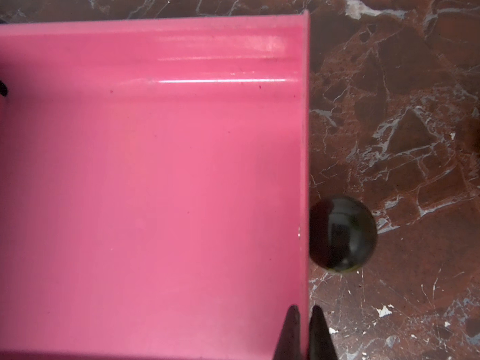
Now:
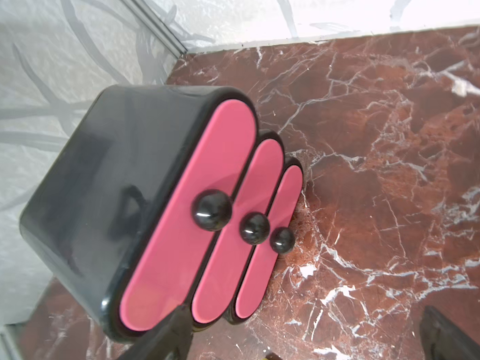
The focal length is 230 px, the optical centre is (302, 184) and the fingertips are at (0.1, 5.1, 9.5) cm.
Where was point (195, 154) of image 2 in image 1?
out of view
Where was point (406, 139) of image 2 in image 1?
[308, 81]
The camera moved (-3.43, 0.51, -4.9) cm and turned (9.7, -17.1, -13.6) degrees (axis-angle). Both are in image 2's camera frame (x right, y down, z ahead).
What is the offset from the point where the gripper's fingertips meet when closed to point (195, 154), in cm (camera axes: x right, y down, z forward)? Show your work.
Same point in image 1: out of view, so can't triangulate
Depth ≈ 17.3 cm
Right of the camera ≈ -8.0 cm
Down from the camera ≈ -2.1 cm
Offset = (right, down, depth) - fingertips = (-8.0, -2.1, 17.3) - (0.1, 5.1, 9.5) = (-8.1, -7.2, 7.8) cm
Between the fingers? no
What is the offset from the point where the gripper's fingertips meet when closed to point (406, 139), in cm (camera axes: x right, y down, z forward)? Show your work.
Same point in image 1: (308, 81)
Lens distortion: small, but non-square pixels can throw off triangulation
Depth ≈ 29.9 cm
Right of the camera ≈ 13.5 cm
Down from the camera ≈ -5.4 cm
Offset = (right, down, depth) - fingertips = (13.5, -5.4, 29.9) - (0.1, 5.1, 9.5) = (13.4, -10.5, 20.4) cm
Between the fingers? no
